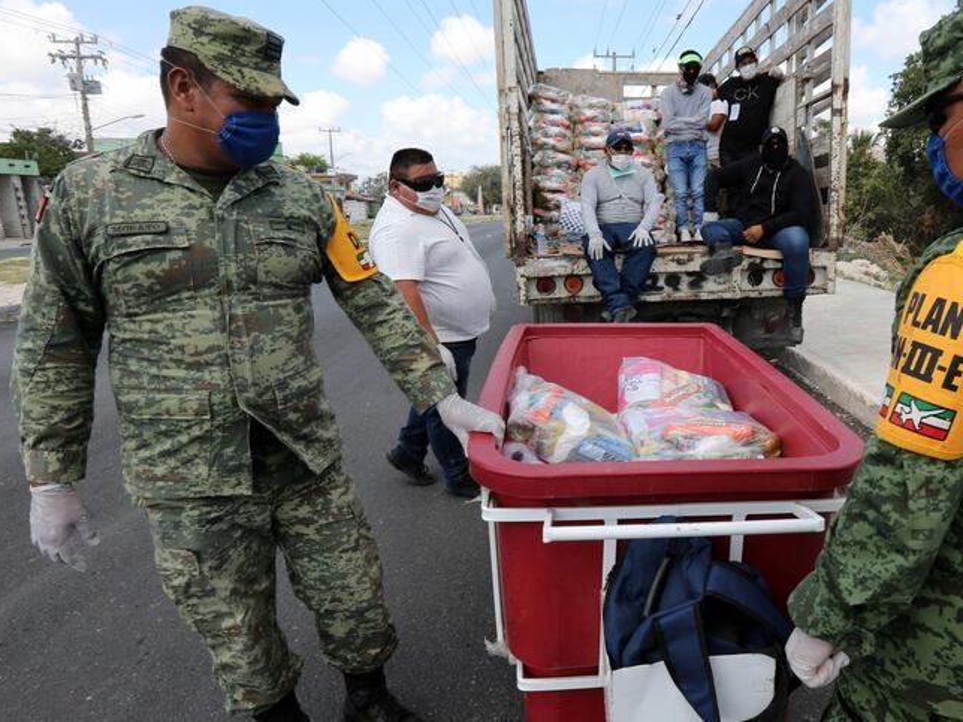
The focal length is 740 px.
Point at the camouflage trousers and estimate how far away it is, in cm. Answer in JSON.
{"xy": [245, 577], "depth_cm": 129.4}
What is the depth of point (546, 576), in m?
1.089
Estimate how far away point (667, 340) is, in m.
1.936
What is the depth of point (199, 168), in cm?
126.0
